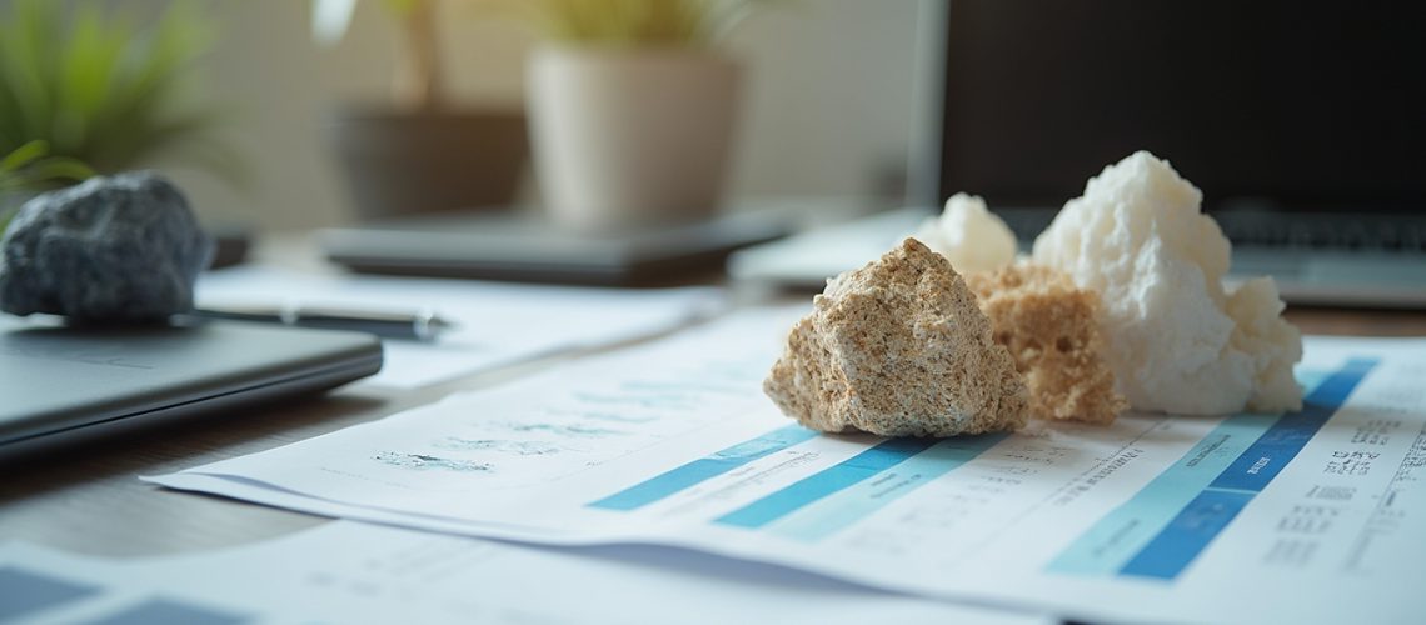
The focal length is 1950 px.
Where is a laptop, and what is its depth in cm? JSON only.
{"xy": [547, 245], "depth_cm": 107.0}
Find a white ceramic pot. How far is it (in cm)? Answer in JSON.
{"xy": [631, 133], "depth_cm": 116.7}
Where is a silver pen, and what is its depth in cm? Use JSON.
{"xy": [339, 320], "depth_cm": 87.6}
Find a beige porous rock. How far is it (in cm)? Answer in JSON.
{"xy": [897, 356], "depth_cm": 68.4}
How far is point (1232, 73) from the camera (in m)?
1.032
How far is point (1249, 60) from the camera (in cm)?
102.9
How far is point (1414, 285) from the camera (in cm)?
92.7
